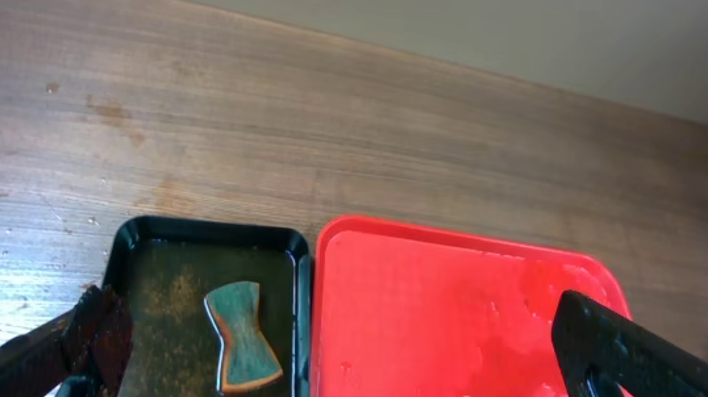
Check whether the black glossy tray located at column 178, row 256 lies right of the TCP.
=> no
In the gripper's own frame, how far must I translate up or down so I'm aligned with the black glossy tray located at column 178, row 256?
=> down: 20.4 centimetres
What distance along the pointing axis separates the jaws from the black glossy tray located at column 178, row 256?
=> 27.7 centimetres
